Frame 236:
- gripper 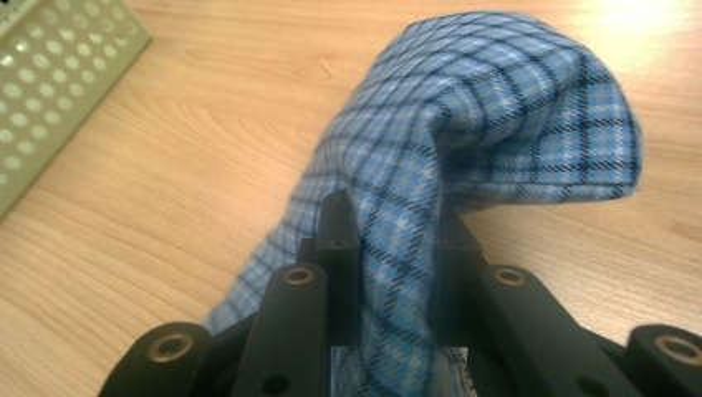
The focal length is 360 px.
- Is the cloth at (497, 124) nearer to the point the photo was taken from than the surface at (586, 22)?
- yes
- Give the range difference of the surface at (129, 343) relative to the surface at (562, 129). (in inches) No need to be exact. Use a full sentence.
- The extra depth of the surface at (129, 343) over the surface at (562, 129) is 5 in.
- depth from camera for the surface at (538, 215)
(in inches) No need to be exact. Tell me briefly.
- The surface at (538, 215) is at a depth of 7 in.
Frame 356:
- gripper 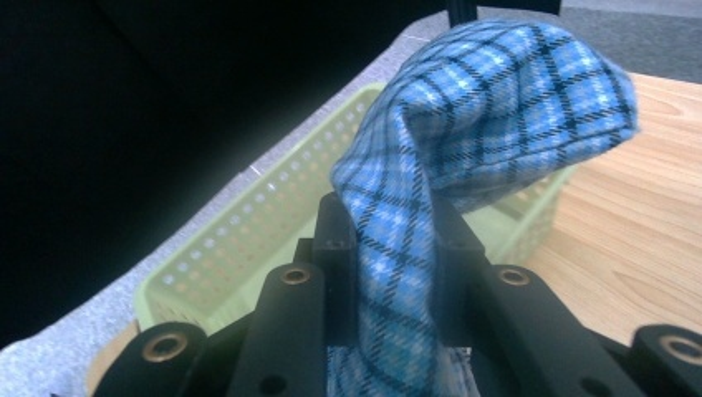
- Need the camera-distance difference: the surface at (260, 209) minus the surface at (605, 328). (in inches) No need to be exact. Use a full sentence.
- Along the depth axis, the surface at (260, 209) lies beyond the surface at (605, 328) by 4 in.
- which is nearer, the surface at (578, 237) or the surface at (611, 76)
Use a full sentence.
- Weighing the surface at (578, 237) against the surface at (611, 76) for camera distance, the nearer is the surface at (611, 76).
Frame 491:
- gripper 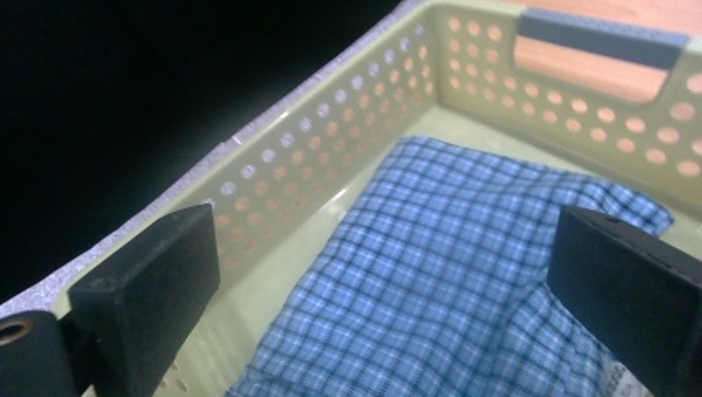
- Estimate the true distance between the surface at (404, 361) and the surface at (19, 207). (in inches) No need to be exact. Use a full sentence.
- The distance of the surface at (404, 361) from the surface at (19, 207) is about 40 in.
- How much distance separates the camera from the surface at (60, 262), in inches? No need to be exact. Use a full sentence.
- From the viewpoint of this photo, the surface at (60, 262) is 37 in away.
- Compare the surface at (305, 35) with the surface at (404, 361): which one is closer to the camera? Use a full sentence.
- Of the surface at (305, 35) and the surface at (404, 361), nearest the camera position is the surface at (404, 361).
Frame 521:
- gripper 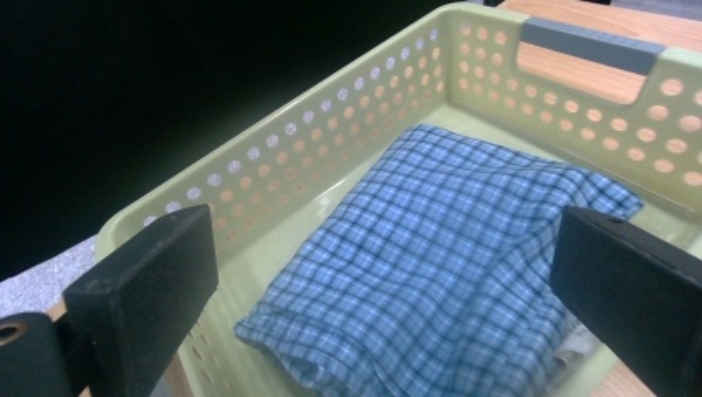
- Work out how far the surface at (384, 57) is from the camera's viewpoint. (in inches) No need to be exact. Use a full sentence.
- Seen from the camera, the surface at (384, 57) lies at a depth of 10 in.
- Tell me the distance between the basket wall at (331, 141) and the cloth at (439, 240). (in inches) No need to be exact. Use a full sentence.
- The straight-line distance between the basket wall at (331, 141) and the cloth at (439, 240) is 4 in.
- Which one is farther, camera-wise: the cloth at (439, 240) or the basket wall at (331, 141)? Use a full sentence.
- In terms of distance to the camera, between the cloth at (439, 240) and the basket wall at (331, 141) the larger belongs to the basket wall.
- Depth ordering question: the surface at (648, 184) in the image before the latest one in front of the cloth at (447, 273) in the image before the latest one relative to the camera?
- no
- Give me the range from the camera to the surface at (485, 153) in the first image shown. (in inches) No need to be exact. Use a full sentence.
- The range from the camera to the surface at (485, 153) in the first image shown is 4 in.
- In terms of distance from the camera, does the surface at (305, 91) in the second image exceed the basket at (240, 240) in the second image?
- yes
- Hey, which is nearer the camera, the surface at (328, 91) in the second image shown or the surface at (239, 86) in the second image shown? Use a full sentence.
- Of the surface at (239, 86) in the second image shown and the surface at (328, 91) in the second image shown, the one nearer the lens is the surface at (239, 86) in the second image shown.
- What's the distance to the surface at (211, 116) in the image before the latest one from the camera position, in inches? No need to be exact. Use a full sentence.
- From the lens, the surface at (211, 116) in the image before the latest one is about 39 in away.
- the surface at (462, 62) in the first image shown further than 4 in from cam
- no
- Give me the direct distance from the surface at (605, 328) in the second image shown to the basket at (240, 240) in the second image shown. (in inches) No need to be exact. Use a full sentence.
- The distance from the surface at (605, 328) in the second image shown to the basket at (240, 240) in the second image shown is 12 in.
